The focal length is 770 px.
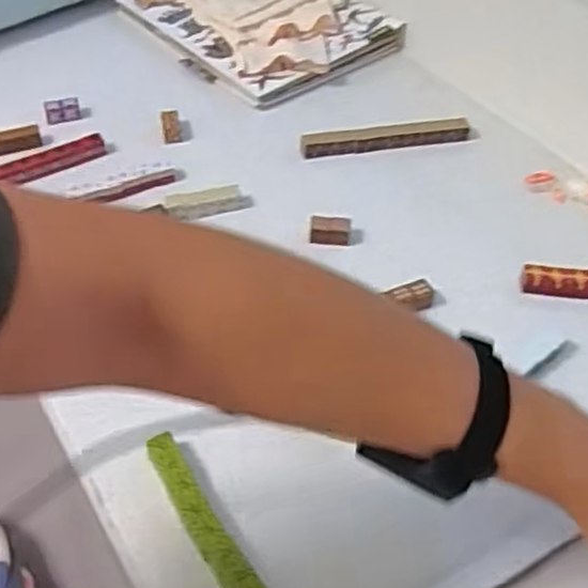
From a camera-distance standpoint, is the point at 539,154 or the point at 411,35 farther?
the point at 411,35

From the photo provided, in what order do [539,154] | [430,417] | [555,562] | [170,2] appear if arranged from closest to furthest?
1. [430,417]
2. [555,562]
3. [539,154]
4. [170,2]

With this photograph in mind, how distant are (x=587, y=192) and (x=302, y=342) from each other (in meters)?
0.626

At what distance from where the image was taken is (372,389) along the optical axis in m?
0.384

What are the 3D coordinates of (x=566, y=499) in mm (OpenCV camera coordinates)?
(150, 113, 436)

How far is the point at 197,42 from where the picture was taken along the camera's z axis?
3.602 ft

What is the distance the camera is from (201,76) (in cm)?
105.8

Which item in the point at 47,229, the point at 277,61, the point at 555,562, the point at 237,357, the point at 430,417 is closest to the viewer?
the point at 47,229

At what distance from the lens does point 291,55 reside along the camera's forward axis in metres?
1.042

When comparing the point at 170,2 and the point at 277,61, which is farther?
the point at 170,2

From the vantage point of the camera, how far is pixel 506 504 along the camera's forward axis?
0.569 m

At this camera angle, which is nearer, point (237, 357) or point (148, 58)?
point (237, 357)

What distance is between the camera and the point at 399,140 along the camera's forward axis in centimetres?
95.4

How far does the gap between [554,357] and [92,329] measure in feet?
1.604

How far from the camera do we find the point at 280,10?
3.595ft

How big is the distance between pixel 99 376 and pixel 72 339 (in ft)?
0.097

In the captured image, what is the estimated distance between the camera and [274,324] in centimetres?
34.7

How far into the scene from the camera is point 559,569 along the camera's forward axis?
22.04 inches

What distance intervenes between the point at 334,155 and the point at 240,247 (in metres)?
0.594

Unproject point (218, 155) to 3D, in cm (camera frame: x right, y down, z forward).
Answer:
(-9.3, -17.1, 94.3)

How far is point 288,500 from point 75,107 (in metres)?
0.633

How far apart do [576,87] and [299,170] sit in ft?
1.125

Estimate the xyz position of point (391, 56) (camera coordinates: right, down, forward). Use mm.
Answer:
(143, -347, 1112)
